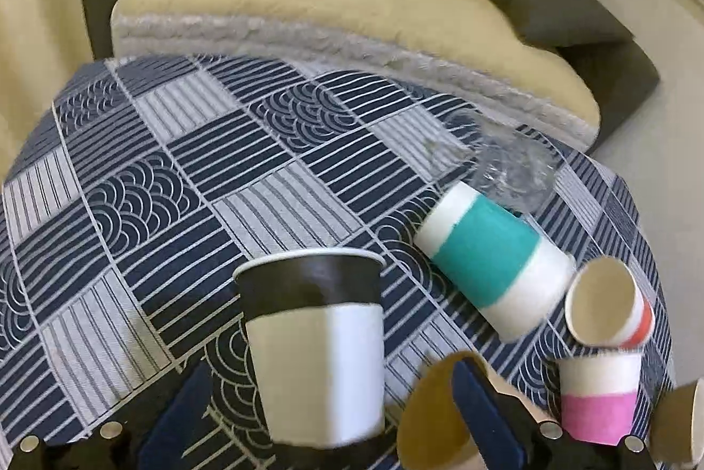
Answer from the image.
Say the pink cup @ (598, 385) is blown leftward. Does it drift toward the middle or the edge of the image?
The middle.
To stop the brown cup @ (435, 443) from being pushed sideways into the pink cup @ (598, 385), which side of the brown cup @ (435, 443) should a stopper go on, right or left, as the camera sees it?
Right.
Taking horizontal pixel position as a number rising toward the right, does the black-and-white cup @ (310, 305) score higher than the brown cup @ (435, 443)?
No.
